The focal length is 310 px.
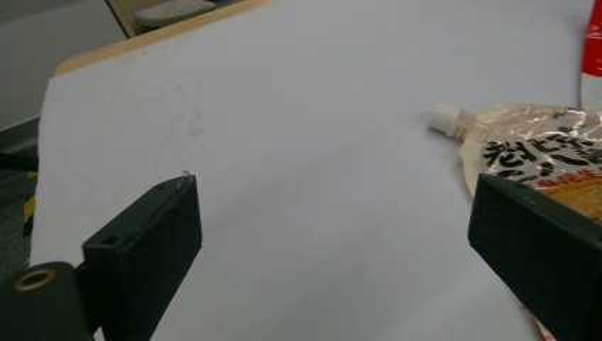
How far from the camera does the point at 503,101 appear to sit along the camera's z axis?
0.228 metres

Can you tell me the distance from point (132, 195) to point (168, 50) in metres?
0.199

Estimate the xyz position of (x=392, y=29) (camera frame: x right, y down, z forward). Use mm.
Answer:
(93, -144, 313)

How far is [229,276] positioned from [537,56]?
297 mm

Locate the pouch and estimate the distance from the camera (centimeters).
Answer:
(540, 145), 18.5 centimeters

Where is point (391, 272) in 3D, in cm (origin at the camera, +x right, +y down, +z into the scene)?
(4.7, 5.3, 15.9)

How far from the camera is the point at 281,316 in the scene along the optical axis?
0.499 feet

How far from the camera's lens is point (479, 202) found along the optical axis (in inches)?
3.46

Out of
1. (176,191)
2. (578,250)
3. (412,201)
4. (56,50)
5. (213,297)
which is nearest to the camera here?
(578,250)

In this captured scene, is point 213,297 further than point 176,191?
Yes

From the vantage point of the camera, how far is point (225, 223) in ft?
0.623

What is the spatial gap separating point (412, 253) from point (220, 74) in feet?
0.770

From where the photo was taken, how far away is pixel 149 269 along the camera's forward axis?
0.068 meters

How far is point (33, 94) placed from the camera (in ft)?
3.807

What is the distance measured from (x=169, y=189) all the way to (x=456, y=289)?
140 mm

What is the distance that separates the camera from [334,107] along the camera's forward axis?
0.247 metres

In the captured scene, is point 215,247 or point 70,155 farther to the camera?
point 70,155

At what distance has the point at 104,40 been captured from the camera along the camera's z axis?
118.4 centimetres
